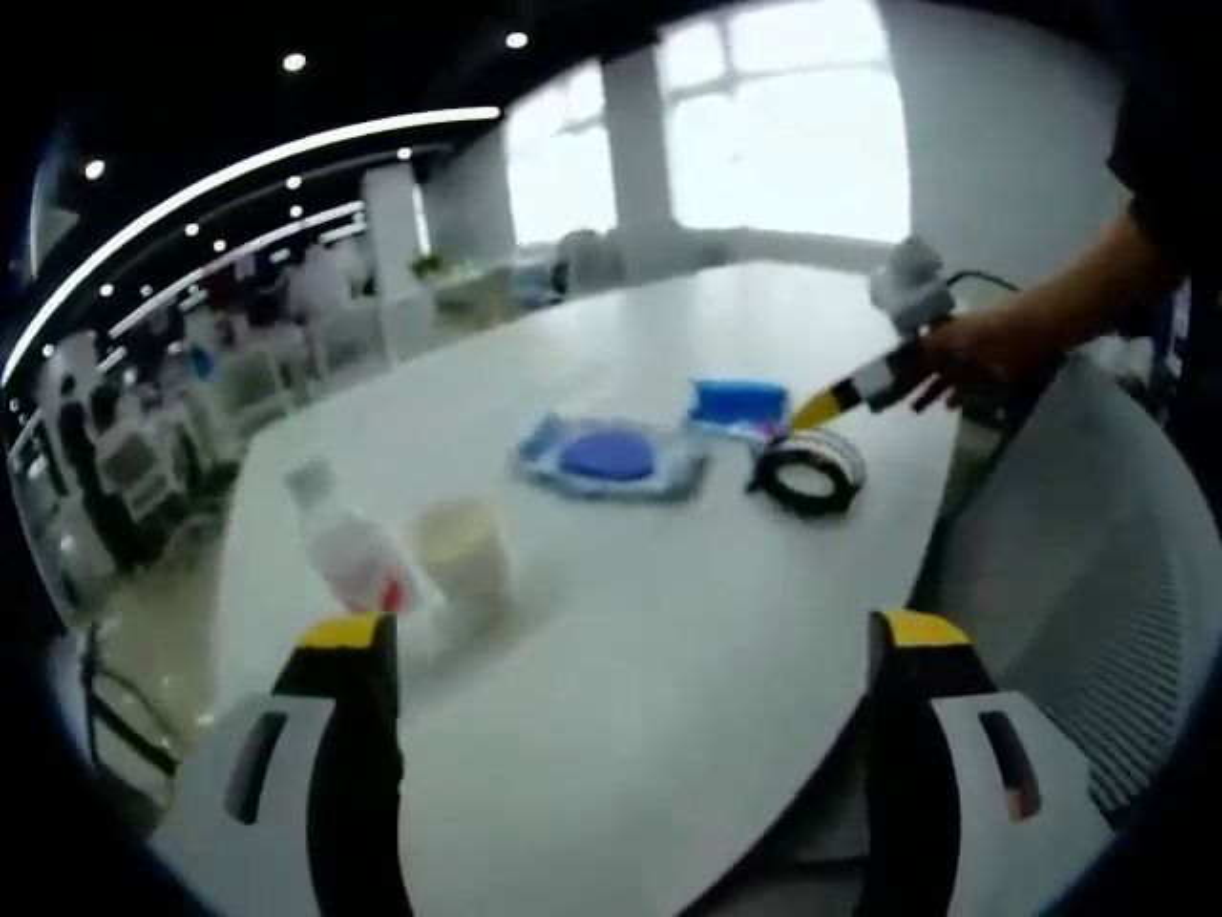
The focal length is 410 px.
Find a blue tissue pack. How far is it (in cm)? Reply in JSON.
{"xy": [583, 457], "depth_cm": 45.4}
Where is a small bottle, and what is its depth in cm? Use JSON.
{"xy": [354, 554], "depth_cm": 19.7}
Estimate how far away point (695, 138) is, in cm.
224.1
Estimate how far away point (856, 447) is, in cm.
43.5
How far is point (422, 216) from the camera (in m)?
4.889
